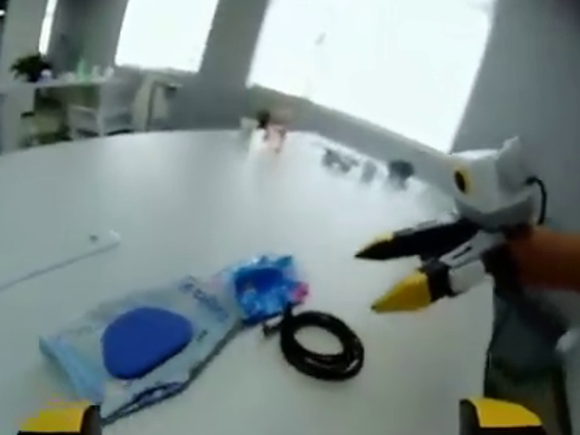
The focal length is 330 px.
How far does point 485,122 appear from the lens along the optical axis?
6.151ft

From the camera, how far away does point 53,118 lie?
3.641 m

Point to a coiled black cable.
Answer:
(322,345)

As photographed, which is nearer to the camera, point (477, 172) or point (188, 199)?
point (477, 172)

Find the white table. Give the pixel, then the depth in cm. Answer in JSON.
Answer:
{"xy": [208, 193], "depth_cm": 72.8}

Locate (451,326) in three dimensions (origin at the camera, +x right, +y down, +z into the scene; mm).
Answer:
(289, 182, 516)

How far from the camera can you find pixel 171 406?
259 mm

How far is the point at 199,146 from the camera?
1.072 metres

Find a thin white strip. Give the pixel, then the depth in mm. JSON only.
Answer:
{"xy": [36, 269], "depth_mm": 353}

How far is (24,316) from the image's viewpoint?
28.0 cm

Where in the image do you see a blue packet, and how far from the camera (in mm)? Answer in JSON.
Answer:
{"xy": [268, 287], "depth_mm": 454}

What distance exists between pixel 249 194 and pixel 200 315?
17.73 inches

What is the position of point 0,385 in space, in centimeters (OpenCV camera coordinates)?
(-27.8, 14.9, 19.5)

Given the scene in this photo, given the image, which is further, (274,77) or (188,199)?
(274,77)

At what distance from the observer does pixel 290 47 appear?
8.159 feet

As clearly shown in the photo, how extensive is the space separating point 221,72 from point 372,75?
1405mm

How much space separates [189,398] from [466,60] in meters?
2.401

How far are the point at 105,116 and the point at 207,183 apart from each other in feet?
7.356

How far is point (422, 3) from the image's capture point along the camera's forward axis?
1.893m

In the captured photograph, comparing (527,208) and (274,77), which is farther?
(274,77)

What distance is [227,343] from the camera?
1.162 ft
